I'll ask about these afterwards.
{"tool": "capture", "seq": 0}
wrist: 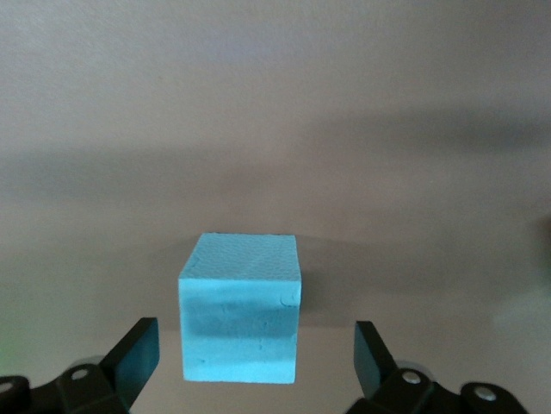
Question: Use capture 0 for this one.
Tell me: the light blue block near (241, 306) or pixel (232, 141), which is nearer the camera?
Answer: light blue block near (241, 306)

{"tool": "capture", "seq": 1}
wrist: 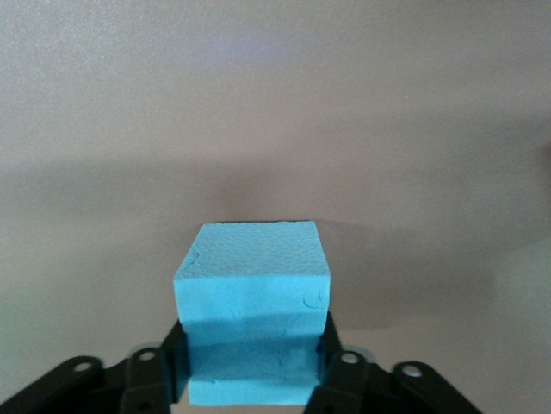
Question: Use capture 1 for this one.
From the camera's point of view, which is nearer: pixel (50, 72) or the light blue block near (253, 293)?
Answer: light blue block near (253, 293)

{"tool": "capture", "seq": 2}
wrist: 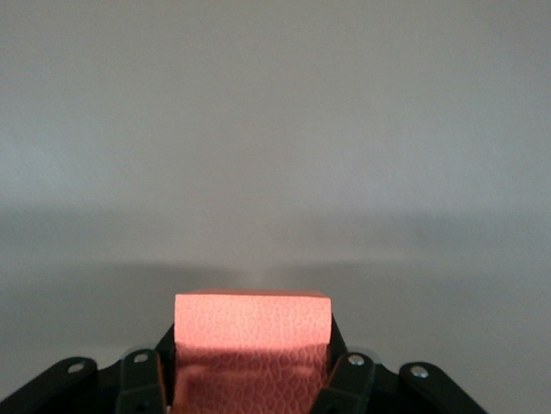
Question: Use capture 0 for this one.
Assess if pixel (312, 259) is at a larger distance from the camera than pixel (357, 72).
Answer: Yes.

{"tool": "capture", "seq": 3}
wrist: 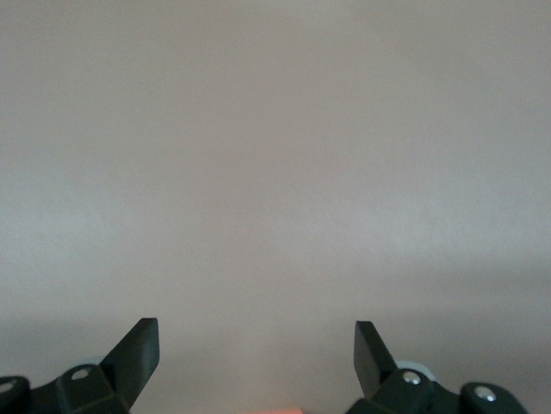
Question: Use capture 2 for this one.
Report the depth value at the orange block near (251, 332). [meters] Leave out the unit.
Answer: 0.127

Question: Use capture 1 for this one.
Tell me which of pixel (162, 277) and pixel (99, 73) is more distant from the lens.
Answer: pixel (162, 277)

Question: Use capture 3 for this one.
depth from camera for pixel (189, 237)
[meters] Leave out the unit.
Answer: 0.337

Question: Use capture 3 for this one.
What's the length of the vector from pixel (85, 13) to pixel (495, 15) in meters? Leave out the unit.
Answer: 0.499

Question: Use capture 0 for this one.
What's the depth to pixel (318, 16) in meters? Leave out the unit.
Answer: 0.163

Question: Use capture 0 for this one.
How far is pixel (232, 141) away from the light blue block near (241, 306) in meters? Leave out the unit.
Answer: 0.089

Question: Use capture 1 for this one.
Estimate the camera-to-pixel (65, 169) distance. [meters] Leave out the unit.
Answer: 0.172

